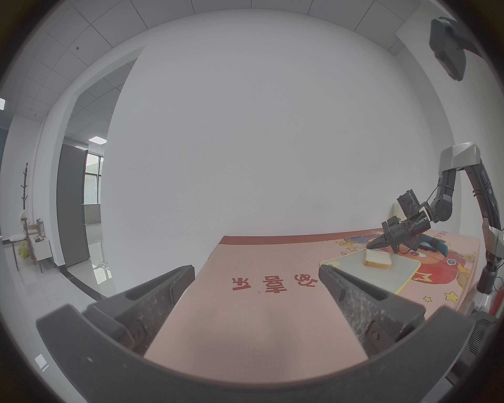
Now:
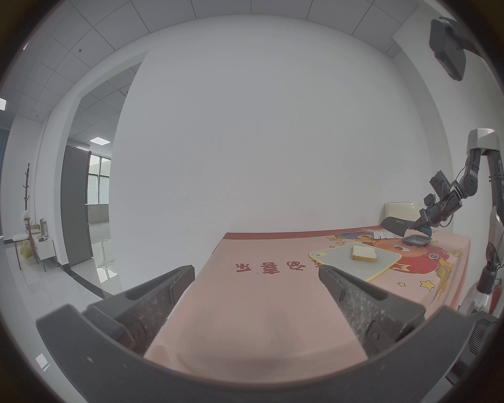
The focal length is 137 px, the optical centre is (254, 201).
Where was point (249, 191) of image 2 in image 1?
[249, 190]
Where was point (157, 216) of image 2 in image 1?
[150, 217]
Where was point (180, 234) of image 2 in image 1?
[174, 237]
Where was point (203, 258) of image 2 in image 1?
[199, 263]
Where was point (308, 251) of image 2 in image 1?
[318, 259]
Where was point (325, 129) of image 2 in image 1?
[331, 123]
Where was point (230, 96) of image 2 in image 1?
[228, 88]
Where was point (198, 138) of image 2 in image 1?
[193, 132]
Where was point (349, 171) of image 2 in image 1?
[357, 169]
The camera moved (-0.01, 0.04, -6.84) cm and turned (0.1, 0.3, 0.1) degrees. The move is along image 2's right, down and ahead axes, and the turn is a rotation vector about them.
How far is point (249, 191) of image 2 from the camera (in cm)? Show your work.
Match in image 1: (249, 190)
Lens distortion: small
Corrected for the turn = (249, 190) rotated by (-0.1, -0.3, -0.1) degrees = (248, 190)
Disparity in x = 248 - 249 = -1 px, too small to triangulate
Estimated depth ≈ 68.4 cm
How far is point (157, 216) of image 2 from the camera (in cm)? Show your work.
Match in image 1: (150, 217)
Lens distortion: too large to triangulate
Estimated depth ≈ 66.5 cm
